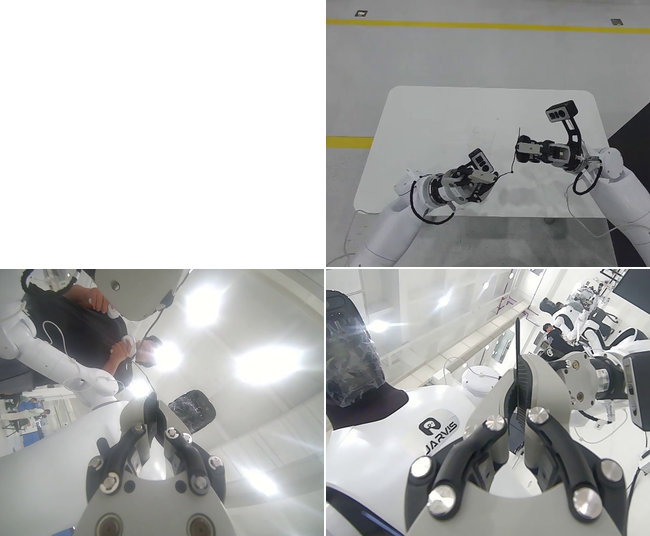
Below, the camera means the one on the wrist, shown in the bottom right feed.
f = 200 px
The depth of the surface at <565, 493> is 2.7 inches.
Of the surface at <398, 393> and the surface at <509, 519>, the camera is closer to the surface at <509, 519>.
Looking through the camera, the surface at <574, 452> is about 3.0 inches away.
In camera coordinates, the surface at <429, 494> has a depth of 2.8 inches.
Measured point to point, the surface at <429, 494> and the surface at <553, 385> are 2.9 inches apart.
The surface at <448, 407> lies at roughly 16.9 inches from the camera.
